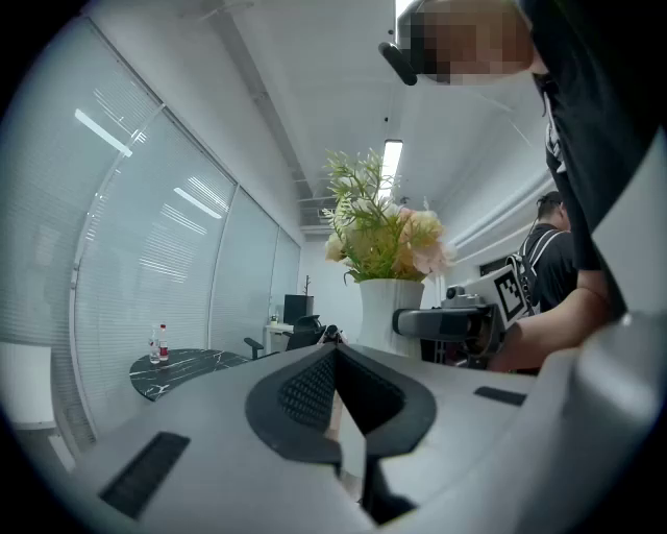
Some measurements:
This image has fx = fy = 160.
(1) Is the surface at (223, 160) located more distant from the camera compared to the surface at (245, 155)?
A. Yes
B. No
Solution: B
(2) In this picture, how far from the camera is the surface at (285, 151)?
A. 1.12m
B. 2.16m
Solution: B
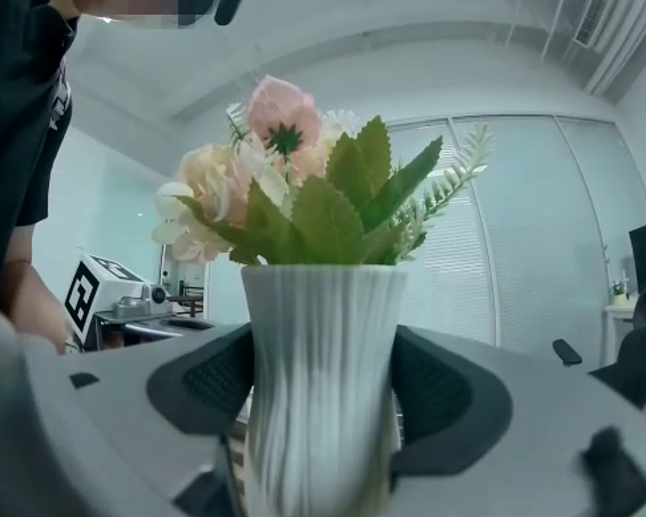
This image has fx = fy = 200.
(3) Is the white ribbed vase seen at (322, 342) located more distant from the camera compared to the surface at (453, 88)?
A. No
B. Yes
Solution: A
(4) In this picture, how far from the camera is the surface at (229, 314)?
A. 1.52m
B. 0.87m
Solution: A
